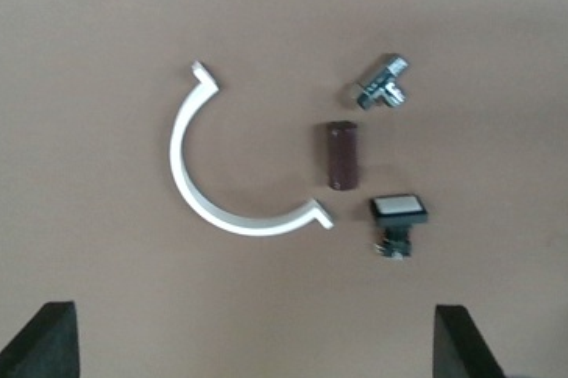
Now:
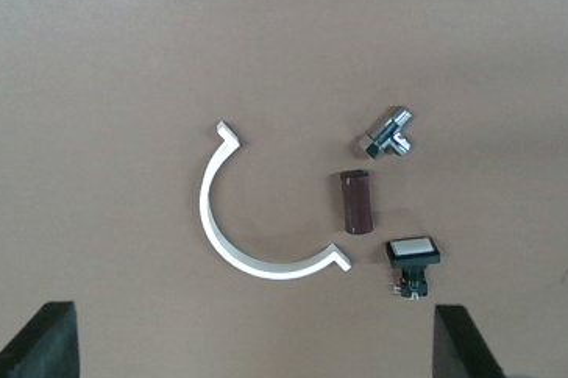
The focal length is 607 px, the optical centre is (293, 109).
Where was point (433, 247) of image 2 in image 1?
[420, 206]
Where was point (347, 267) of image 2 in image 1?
[328, 225]
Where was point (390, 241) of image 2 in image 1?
[375, 198]
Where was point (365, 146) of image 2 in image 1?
[355, 95]
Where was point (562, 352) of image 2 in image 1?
[541, 314]
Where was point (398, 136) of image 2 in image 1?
[391, 86]
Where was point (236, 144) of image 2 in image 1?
[214, 88]
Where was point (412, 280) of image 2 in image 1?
[396, 239]
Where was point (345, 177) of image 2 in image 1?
[331, 128]
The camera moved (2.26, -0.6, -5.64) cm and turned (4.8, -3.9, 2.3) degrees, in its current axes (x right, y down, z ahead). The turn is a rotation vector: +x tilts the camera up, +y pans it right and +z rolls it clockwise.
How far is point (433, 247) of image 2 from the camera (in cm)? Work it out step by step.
In image 1: (420, 206)
Lens distortion: small
With the camera's turn undone = (420, 206) rotated by (-4.8, 3.9, -2.3) degrees = (471, 255)
Parallax in x = 471 - 433 = 38 px
Pixels from centre = 471 - 293 = 178 px
Depth = (focal length * move right - pixels from centre * move ahead) / parallax = (607 * 2.26 - 178 * (-5.64)) / 38 = (1371.82 - (-1003.92)) / 38 = 2375.74 / 38 = 62.5 cm
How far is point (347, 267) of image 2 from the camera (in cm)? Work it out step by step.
In image 1: (328, 225)
Lens distortion: small
With the camera's turn undone = (328, 225) rotated by (-4.8, 3.9, -2.3) degrees = (377, 277)
Parallax in x = 377 - 347 = 30 px
Pixels from centre = 377 - 293 = 84 px
Depth = (focal length * move right - pixels from centre * move ahead) / parallax = (607 * 2.26 - 84 * (-5.64)) / 30 = (1371.82 - (-473.76)) / 30 = 1845.58 / 30 = 61.5 cm
